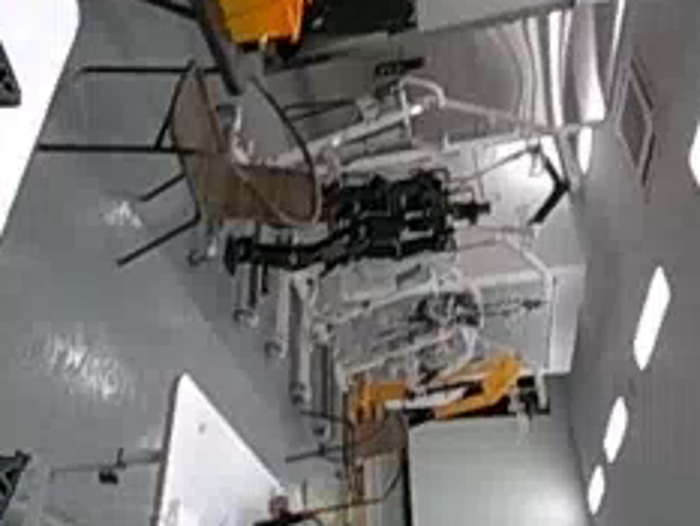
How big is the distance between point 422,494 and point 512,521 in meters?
1.057

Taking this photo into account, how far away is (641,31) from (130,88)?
11.815ft

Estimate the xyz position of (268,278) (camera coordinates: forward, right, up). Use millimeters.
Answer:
(4152, -529, -96)

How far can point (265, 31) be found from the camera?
149.1 cm

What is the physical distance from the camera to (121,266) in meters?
2.364

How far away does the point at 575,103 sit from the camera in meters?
5.525

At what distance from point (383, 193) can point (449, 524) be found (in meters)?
6.013

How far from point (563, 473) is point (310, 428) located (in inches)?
170.61

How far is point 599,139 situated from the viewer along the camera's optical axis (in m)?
5.860

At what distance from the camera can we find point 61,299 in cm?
198.8

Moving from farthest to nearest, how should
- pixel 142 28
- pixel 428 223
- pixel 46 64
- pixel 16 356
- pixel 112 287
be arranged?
pixel 428 223 > pixel 142 28 > pixel 112 287 > pixel 16 356 > pixel 46 64

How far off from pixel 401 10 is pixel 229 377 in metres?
3.196

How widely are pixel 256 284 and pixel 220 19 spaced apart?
2.383m

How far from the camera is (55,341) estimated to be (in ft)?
6.322

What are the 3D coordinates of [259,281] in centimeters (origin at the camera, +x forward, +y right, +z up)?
(377.5, -53.4, -10.5)

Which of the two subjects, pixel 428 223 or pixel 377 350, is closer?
pixel 428 223

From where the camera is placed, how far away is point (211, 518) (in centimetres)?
116.9

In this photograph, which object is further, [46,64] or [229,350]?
[229,350]

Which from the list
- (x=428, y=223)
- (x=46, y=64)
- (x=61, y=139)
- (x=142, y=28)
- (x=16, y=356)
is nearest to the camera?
(x=46, y=64)

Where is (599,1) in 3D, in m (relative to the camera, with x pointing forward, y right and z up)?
(4.762, 1.669, 1.784)

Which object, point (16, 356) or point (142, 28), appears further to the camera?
point (142, 28)

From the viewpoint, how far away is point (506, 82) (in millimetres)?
5364

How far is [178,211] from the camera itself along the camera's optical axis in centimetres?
298.2
